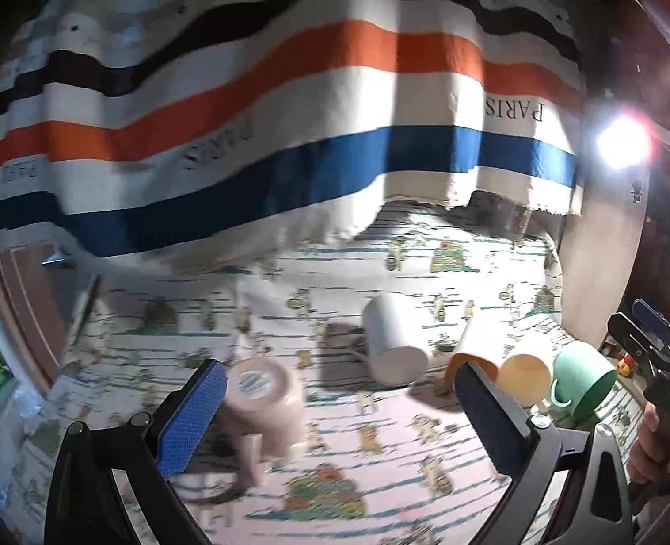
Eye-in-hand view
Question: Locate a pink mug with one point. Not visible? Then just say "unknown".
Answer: <264, 403>

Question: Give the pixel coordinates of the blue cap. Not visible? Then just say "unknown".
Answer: unknown

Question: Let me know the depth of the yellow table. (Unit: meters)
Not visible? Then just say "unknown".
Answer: unknown

